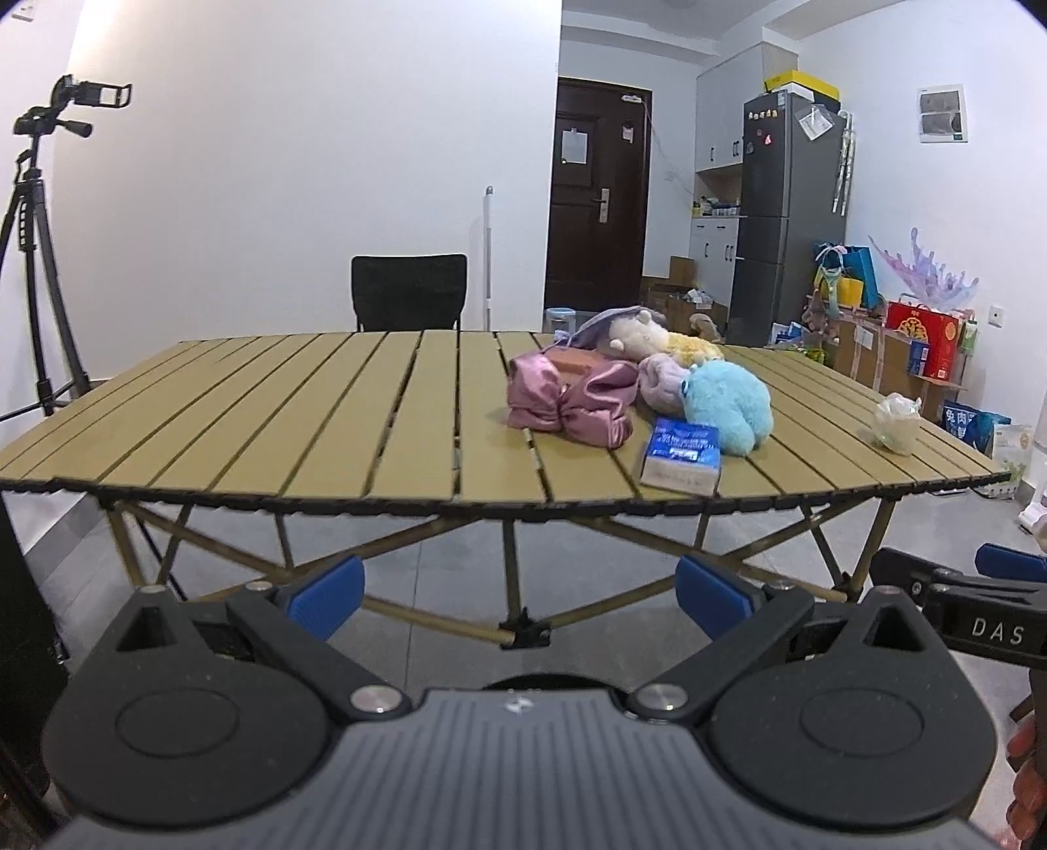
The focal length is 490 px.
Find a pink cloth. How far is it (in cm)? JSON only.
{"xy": [587, 408], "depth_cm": 37.6}
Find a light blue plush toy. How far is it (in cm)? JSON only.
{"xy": [725, 397], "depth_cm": 37.6}
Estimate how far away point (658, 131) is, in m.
3.616
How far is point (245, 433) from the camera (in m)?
0.377
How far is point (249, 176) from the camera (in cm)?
157.1
